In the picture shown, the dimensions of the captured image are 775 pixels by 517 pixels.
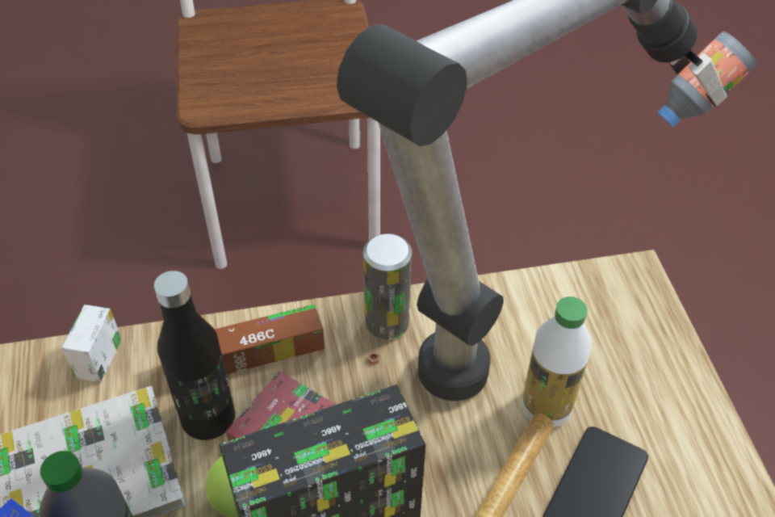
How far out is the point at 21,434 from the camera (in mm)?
957

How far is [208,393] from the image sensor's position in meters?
0.912

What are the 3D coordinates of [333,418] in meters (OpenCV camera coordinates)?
(-0.045, 0.133, 0.751)

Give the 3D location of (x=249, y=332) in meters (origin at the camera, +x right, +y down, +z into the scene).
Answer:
(-0.157, 0.084, 1.019)

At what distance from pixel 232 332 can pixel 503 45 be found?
483 millimetres

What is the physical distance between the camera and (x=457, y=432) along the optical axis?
0.982 m

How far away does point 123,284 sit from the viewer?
2162 millimetres

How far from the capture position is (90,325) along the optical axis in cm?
99.9

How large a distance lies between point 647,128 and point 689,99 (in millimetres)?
1392

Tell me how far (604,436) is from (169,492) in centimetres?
46.0

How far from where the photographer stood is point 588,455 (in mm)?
956

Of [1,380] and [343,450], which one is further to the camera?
[1,380]

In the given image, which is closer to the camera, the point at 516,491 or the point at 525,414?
the point at 516,491

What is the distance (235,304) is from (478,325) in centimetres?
129.5

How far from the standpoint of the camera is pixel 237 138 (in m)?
2.507

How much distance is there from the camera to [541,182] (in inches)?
94.37

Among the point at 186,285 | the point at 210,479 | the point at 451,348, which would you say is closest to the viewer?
the point at 186,285

